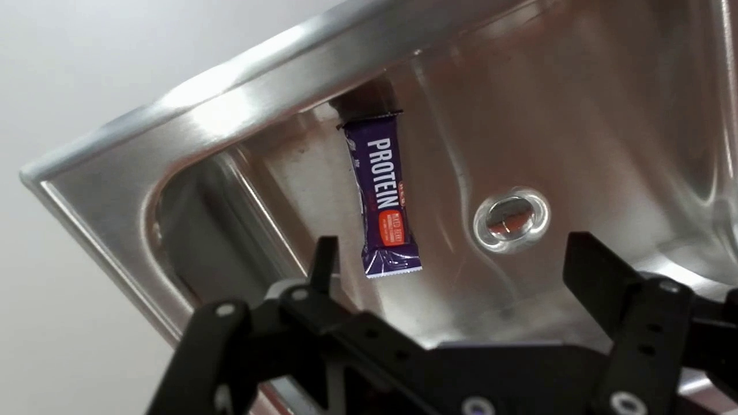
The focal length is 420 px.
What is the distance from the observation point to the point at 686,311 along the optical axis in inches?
3.82

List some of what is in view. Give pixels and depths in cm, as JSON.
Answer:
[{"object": "candy bar", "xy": [380, 190], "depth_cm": 33.0}, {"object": "steel sink", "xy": [115, 168], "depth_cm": 21.6}, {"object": "round drain", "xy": [511, 218], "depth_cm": 37.1}]

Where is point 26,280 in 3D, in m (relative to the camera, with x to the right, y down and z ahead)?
(-0.317, 0.071, 0.385)

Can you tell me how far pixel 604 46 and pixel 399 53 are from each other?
19.6 cm

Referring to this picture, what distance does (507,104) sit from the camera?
12.82 inches

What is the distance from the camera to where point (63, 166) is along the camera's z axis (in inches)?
8.46

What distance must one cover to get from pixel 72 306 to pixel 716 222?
0.589 meters

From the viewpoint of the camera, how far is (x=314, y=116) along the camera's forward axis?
1.062ft

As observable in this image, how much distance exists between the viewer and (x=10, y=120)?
0.322 m

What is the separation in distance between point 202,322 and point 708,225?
42.9cm

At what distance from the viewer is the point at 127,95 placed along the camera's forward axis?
31.6 cm

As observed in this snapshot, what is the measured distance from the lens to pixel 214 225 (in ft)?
0.999

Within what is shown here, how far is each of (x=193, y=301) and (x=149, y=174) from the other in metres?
0.085

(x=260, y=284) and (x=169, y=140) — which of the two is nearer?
(x=169, y=140)

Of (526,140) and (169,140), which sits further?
(526,140)

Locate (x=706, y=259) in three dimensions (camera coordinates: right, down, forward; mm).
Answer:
(302, 51, 381)

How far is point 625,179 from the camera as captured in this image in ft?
1.165

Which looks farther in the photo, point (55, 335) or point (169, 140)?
point (55, 335)
